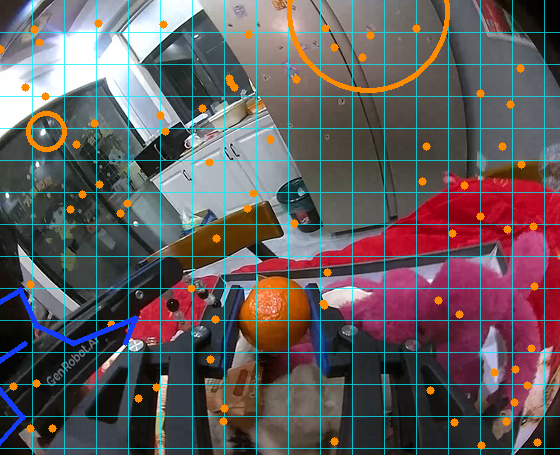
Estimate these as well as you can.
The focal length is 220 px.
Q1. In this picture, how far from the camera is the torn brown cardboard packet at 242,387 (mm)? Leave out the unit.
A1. 97

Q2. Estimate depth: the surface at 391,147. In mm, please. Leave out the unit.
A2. 797

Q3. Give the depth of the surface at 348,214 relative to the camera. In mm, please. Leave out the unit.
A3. 1135

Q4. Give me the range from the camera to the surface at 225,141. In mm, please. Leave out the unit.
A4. 1366

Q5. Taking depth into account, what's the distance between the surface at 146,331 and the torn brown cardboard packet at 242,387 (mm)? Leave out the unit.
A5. 313

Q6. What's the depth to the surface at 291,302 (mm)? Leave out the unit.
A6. 93

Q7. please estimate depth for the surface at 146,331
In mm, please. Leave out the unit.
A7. 309

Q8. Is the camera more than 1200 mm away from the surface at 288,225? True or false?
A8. True

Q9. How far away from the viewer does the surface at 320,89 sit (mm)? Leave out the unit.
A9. 701

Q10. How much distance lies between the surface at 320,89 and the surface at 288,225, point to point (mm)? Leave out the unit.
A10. 1027

